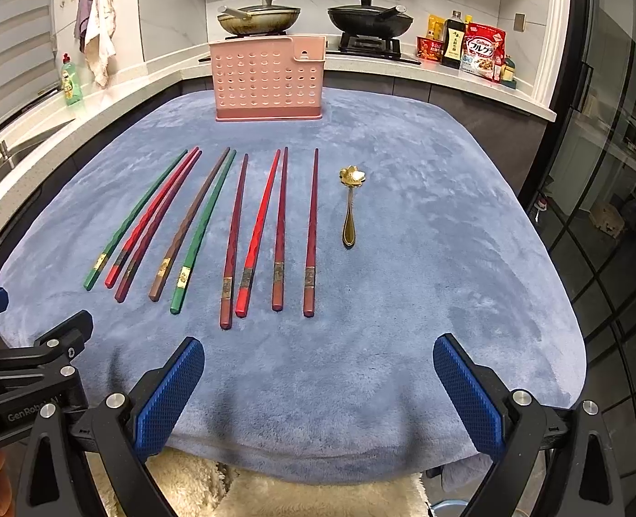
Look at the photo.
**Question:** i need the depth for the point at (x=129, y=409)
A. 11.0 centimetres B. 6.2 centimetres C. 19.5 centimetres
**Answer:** B. 6.2 centimetres

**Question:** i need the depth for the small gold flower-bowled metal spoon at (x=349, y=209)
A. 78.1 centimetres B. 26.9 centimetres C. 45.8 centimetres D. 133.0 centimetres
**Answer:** B. 26.9 centimetres

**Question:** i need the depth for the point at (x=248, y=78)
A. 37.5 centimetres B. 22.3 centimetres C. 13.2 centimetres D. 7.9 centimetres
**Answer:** A. 37.5 centimetres

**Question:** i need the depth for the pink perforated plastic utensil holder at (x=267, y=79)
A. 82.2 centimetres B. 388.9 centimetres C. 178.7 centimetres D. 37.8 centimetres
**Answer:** D. 37.8 centimetres

